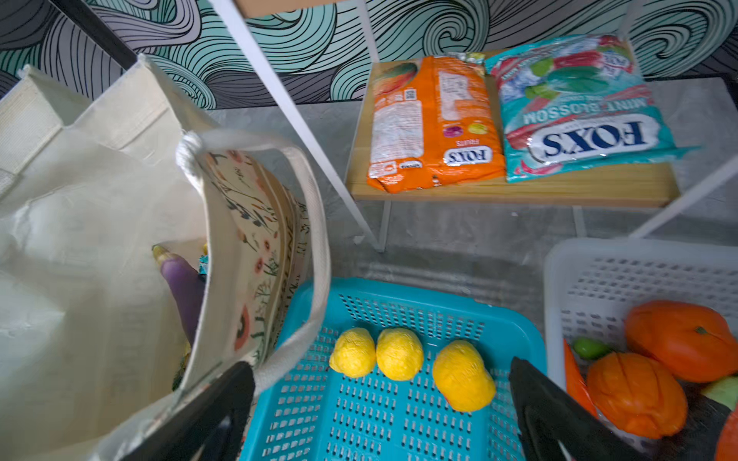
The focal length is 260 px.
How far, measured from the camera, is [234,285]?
0.562 feet

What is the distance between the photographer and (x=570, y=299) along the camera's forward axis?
0.322 meters

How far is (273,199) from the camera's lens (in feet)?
0.948

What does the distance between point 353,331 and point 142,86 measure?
0.298m

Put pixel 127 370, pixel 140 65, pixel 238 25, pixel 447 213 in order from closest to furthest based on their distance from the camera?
pixel 238 25
pixel 140 65
pixel 127 370
pixel 447 213

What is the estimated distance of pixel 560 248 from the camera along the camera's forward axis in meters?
0.261

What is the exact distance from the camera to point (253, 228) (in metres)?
0.210

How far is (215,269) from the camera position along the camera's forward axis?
15.0cm

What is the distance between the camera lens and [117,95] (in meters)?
0.190

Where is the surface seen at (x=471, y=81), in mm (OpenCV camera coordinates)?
(93, -137, 262)

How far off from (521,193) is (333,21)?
0.466 m

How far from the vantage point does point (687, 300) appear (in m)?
0.279

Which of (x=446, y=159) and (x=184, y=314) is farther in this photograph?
(x=184, y=314)

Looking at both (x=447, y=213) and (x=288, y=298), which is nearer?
(x=288, y=298)

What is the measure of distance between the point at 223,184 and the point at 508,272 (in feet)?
1.159

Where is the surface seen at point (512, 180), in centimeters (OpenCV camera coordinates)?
(12.0, -3.9, 23.3)

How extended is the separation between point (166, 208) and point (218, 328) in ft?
0.854

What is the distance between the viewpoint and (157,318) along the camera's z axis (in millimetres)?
324

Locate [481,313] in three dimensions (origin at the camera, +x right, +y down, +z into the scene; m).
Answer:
(0.099, 0.079, 0.253)

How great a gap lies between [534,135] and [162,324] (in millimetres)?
463

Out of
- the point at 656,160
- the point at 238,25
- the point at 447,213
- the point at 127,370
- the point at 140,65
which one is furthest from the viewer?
the point at 447,213

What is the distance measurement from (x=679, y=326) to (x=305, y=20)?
668mm
